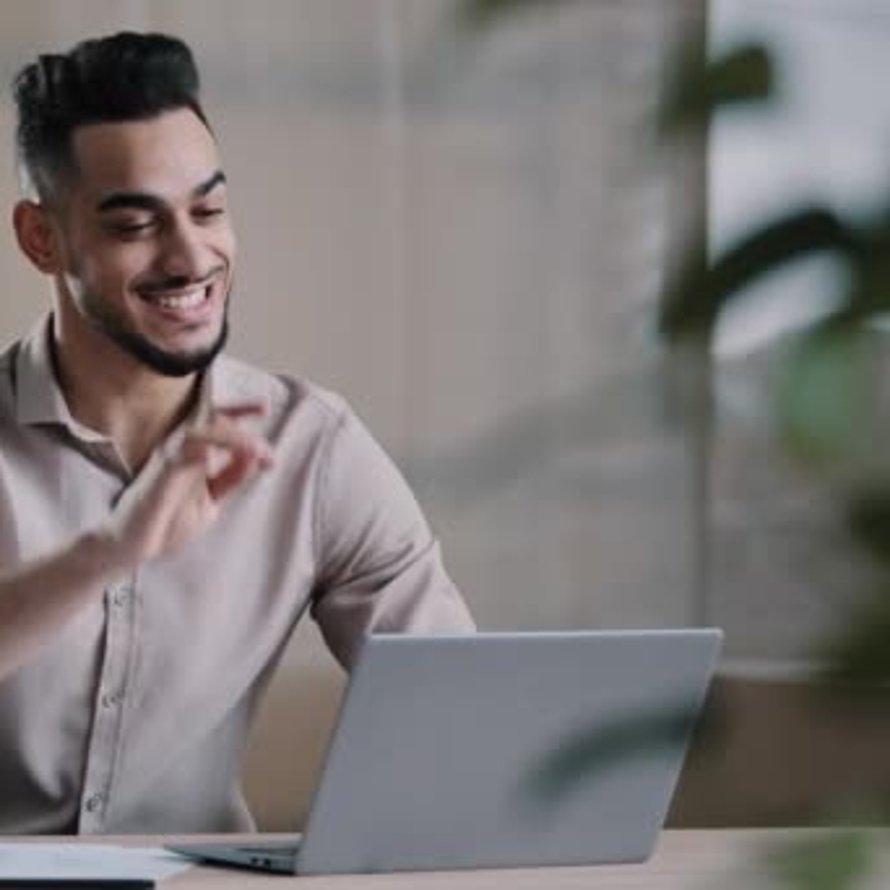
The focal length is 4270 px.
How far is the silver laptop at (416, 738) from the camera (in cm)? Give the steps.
Endpoints: (174, 847), (661, 830)
True span ~ 35.2 cm
Span in pixels = sqrt((661 - 174)**2 + (847 - 830)**2) = 487 px
Distance = focal length * true span / span in pixels = 4270 * 35.2 / 487 = 308.6 cm
